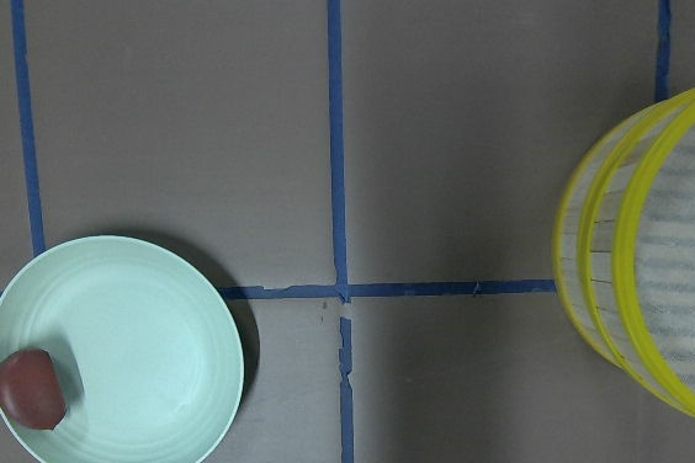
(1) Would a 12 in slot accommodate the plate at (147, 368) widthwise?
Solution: Yes
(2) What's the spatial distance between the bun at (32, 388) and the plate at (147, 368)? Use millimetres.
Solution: That's roughly 82 mm.
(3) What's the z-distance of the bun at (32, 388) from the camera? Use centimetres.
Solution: I'd estimate 43.0 cm.
